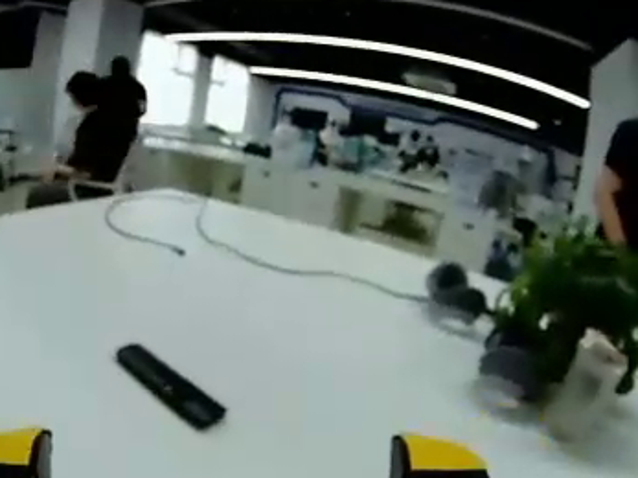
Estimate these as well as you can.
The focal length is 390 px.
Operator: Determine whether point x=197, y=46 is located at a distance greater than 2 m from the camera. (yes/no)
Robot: yes
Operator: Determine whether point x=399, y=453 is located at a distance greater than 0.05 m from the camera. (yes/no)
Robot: yes
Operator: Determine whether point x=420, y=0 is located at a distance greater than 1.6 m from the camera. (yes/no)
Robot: yes
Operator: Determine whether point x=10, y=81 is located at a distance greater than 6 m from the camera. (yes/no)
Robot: no
